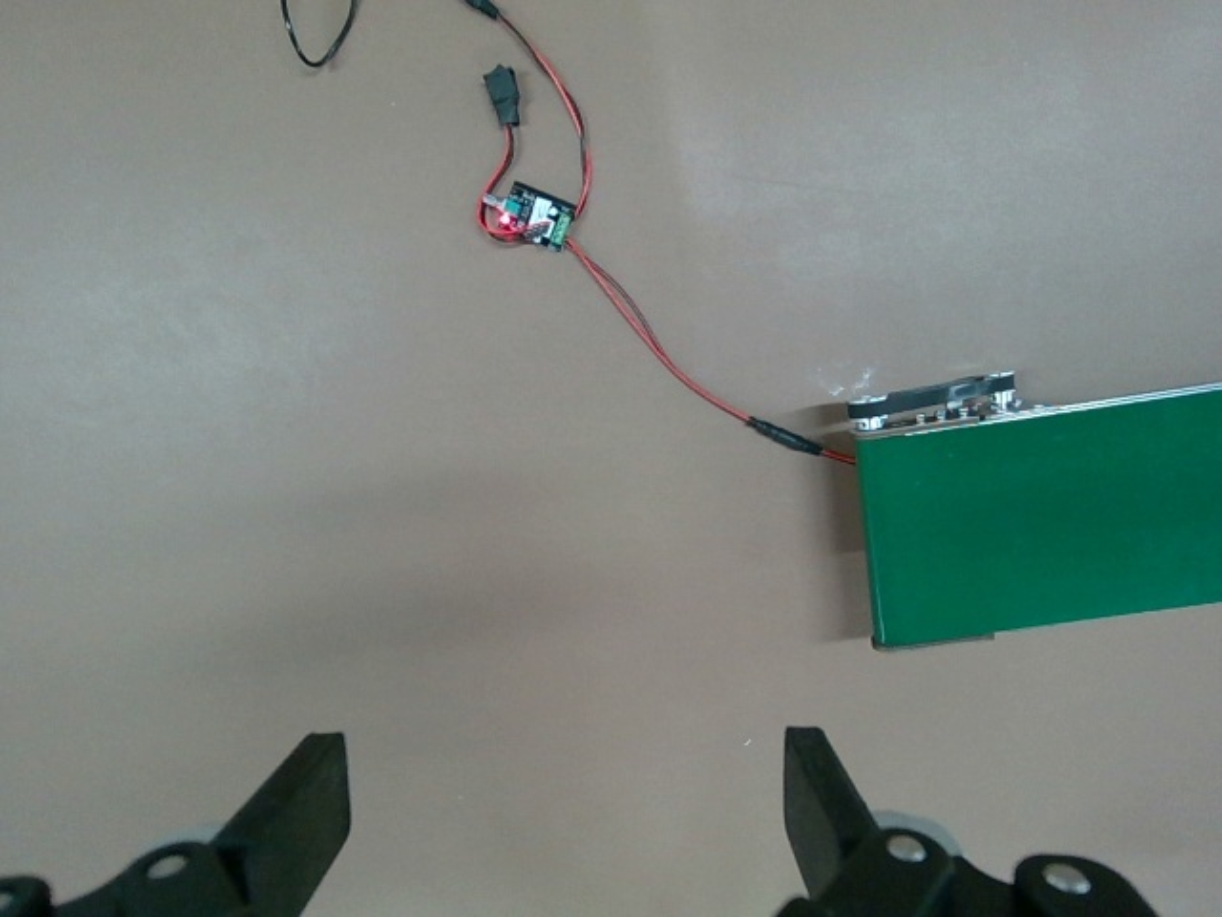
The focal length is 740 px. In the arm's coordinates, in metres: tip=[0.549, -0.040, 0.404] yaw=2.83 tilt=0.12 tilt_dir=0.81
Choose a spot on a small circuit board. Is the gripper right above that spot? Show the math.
Small circuit board: at (531, 211)
Spot straight below the gripper: (631, 443)
Offset right in the image: about -0.068 m
Offset up in the image: about 0.171 m
Image right, in the arm's axes = (cos(yaw), sin(yaw)) = (cos(2.83), sin(2.83)) = (-0.952, 0.307)
Image up, in the arm's axes = (-sin(yaw), cos(yaw)) = (-0.307, -0.952)
Move = offset right * image right + offset up * image up = -0.068 * (-0.952, 0.307) + 0.171 * (-0.307, -0.952) = (0.012, -0.184) m
Target = tip + move = (0.549, -0.040) + (0.012, -0.184) = (0.561, -0.224) m
Distance to move = sqrt(0.012^2 + (-0.184)^2) = 0.184 m
Lined up (within 0.02 m)? 0.184 >= 0.02, so no
